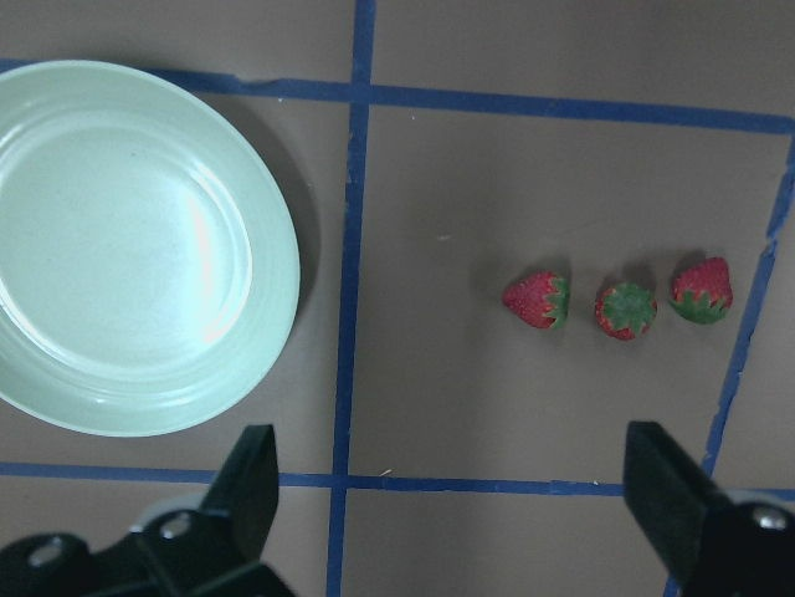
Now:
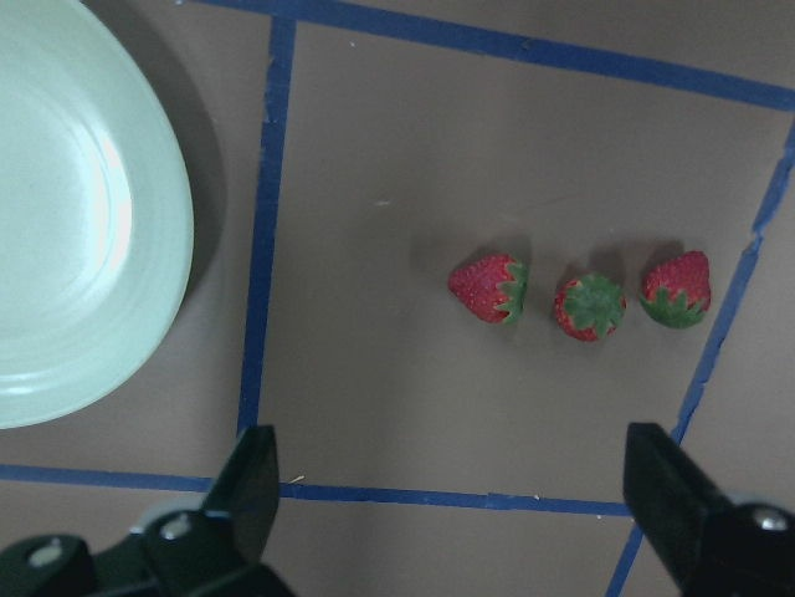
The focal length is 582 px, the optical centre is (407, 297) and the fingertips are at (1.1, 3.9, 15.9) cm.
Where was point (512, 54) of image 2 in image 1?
[541, 112]
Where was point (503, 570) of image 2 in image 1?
[572, 551]
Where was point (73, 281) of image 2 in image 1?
[206, 317]
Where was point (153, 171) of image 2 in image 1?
[265, 225]
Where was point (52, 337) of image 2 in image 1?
[190, 361]
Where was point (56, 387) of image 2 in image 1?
[194, 401]
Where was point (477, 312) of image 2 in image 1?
[528, 321]
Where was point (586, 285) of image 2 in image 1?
[620, 292]
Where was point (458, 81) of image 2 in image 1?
[500, 137]
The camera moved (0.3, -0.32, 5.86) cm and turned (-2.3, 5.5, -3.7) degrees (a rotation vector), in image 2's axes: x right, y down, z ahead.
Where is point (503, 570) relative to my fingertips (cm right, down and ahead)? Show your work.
Match in image 1: (572, 551)
Lens distortion: small
Without the rotation = (572, 551) rotated by (2.3, -5.5, 3.7) degrees = (496, 527)
Shift in y = 527 − 570 = -43 px
Pixels from centre = 527 − 297 = 230 px
Depth = (focal length × move down − pixels from centre × move ahead) ÷ shift = (582 × (-0.32) − 230 × 5.86) ÷ (-43) = (-186.24 − 1347.8) ÷ (-43) = -1534.04 ÷ (-43) = 35.7 cm
Right of the camera = (x − centre x) × depth ÷ focal length = (503 − 407) × 35.7 ÷ 582 = 5.9 cm
Down from the camera = (y − centre y) × depth ÷ focal length = (570 − 297) × 35.7 ÷ 582 = 16.7 cm
From the fingertips = (right, down, depth) − fingertips = (5.9, 16.7, 35.7) − (1.1, 3.9, 15.9) = (4.8, 12.8, 19.8) cm
If I closed now, would that point be between the fingertips? no
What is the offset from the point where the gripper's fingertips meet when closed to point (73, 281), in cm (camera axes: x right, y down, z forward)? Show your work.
Match in image 1: (206, 317)
Lens distortion: small
Without the rotation = (206, 317) rotated by (2.3, -5.5, 3.7) degrees = (141, 279)
Shift in x = 141 − 73 = 68 px
Pixels from centre = 141 − 407 = -266 px
Depth = (focal length × move right − pixels from centre × move ahead) ÷ shift = (582 × 0.3 − (-266) × 5.86) ÷ 68 = (174.6 − (-1558.76)) ÷ 68 = 1733.36 ÷ 68 = 25.5 cm
Right of the camera = (x − centre x) × depth ÷ focal length = (73 − 407) × 25.5 ÷ 582 = -14.6 cm
Down from the camera = (y − centre y) × depth ÷ focal length = (281 − 297) × 25.5 ÷ 582 = -0.7 cm
From the fingertips = (right, down, depth) − fingertips = (-14.6, -0.7, 25.5) − (1.1, 3.9, 15.9) = (-15.7, -4.6, 9.6) cm
If I closed now, would that point be between the fingertips? no
